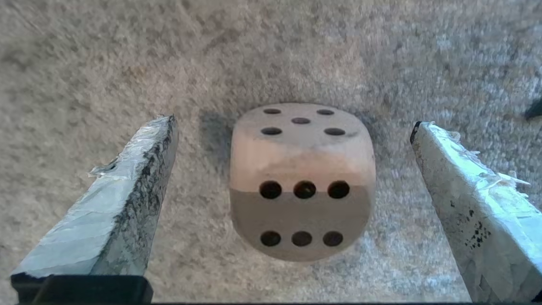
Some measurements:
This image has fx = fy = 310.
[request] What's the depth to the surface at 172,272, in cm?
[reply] 19.8
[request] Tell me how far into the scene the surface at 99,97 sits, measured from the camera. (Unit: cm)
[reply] 15.1
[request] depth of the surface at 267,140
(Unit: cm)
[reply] 10.4
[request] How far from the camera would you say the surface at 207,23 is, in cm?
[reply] 13.7
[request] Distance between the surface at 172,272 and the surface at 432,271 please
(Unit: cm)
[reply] 16.7
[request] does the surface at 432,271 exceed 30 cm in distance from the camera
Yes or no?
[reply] no
